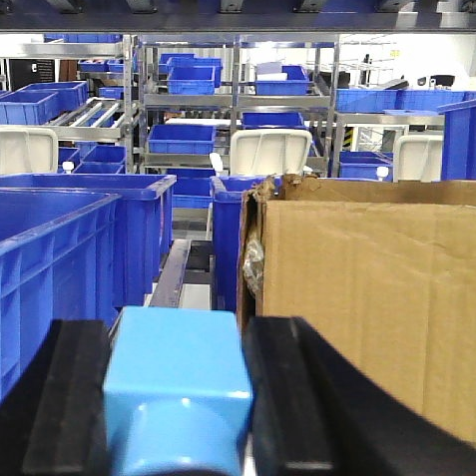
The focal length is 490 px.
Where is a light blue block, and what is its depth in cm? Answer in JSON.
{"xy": [178, 390], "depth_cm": 9.0}
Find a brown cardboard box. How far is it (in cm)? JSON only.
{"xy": [384, 263], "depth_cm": 32.3}
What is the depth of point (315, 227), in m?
0.327
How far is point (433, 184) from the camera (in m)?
0.564
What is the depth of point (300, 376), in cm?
9.2
